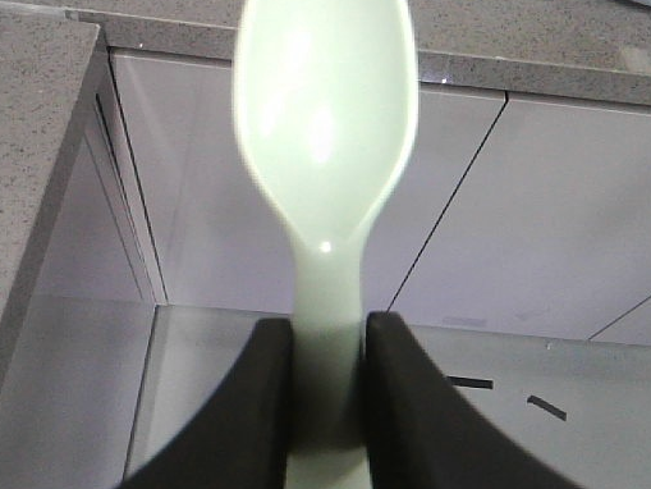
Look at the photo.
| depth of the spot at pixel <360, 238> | 4.7 inches. |
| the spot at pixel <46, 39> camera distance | 20.4 inches. |
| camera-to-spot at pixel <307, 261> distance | 4.6 inches. |
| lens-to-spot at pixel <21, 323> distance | 16.9 inches. |
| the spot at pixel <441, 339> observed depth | 51.6 inches. |
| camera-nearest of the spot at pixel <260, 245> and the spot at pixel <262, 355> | The spot at pixel <262, 355>. |
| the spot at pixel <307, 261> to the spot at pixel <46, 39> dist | 19.4 inches. |
